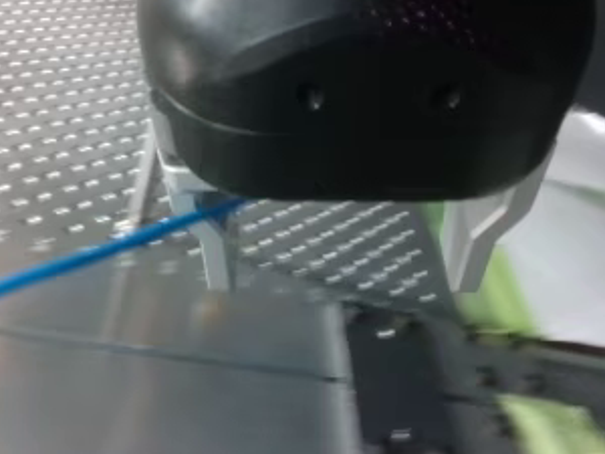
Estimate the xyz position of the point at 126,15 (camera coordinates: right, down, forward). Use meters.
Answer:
(-0.149, -0.179, 0.525)

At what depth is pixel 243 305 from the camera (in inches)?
12.01

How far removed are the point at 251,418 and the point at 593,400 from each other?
0.206 m

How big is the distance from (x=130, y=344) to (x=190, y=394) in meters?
0.035

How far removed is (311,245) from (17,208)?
0.522 ft

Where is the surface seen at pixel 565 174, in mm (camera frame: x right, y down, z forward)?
(247, -49, 581)

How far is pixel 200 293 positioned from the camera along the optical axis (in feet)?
0.988

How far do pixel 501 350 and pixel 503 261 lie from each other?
9.0 cm

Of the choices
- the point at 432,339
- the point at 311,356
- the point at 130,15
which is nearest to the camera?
the point at 311,356

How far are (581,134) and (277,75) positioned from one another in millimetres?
750

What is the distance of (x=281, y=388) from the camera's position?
0.273 metres

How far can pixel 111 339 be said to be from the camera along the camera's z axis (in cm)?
26.3

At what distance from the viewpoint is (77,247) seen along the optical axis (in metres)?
0.298

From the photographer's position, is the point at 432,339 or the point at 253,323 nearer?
the point at 253,323

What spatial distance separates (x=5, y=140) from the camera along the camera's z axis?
0.342 meters

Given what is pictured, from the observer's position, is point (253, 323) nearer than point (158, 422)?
No

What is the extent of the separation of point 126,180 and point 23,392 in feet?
0.490

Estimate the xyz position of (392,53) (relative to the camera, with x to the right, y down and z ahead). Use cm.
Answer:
(1.1, -2.1, 7.5)

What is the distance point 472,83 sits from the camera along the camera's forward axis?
7.9cm

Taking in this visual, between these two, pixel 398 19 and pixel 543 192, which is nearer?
pixel 398 19

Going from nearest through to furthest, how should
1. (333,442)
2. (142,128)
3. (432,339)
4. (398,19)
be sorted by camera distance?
(398,19)
(333,442)
(432,339)
(142,128)

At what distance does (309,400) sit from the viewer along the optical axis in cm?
27.3

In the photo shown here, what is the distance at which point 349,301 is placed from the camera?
0.327 metres
